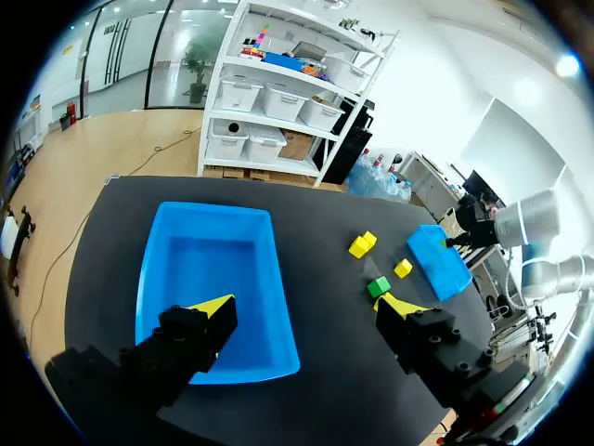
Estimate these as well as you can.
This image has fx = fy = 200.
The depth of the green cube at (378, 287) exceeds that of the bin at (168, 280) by 0.12 m.
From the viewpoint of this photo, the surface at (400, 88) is 1.64 m away.
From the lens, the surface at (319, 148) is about 2.00 m away.
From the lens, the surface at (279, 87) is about 1.26 m away.
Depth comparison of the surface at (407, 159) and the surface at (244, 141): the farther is the surface at (407, 159).
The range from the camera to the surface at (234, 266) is 0.29 m.
